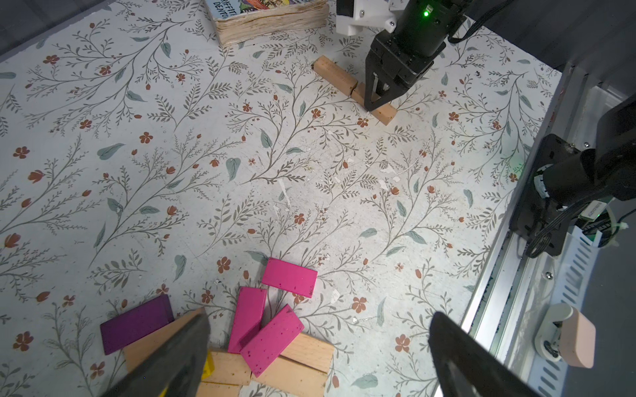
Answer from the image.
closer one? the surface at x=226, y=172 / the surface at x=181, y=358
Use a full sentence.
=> Between the surface at x=181, y=358 and the surface at x=226, y=172, the nearer to the camera turns out to be the surface at x=181, y=358.
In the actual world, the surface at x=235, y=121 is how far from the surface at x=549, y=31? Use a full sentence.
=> The segment joining the surface at x=235, y=121 and the surface at x=549, y=31 has a length of 62.9 cm.
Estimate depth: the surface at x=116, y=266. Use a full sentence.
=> The camera is separated from the surface at x=116, y=266 by 25.2 cm.
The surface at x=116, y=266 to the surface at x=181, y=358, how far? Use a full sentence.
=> Measured in 3D, the distance from the surface at x=116, y=266 to the surface at x=181, y=358 is 25.4 cm.
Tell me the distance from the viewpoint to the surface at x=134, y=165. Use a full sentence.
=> From the look of it, the surface at x=134, y=165 is 29.1 cm from the camera.
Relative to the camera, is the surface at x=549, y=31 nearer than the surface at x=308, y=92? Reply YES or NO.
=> NO
